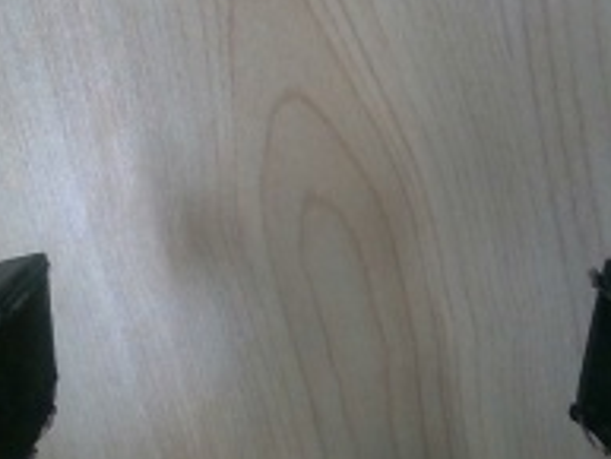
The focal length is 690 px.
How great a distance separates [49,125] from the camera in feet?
0.46

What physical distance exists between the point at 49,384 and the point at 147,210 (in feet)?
0.18

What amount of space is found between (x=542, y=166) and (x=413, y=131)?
27mm

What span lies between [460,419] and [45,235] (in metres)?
0.10

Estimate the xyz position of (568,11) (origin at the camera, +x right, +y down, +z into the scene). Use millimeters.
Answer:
(50, -42, 139)

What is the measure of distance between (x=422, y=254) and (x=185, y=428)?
0.207 ft

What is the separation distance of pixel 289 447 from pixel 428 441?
1.18 inches

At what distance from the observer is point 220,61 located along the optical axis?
13.9cm

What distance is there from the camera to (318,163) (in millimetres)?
141

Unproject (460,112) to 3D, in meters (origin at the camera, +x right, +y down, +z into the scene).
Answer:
(0.030, -0.023, 0.141)

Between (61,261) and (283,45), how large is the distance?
6.4 cm

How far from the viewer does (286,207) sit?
0.14 m

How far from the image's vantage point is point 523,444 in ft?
0.49

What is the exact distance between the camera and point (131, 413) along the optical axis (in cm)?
14.6

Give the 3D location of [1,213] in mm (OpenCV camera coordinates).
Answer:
(-64, -3, 141)

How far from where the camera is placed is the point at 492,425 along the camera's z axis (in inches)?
5.82

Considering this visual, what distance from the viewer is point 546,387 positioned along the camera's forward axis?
0.15 m

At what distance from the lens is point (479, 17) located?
0.14m
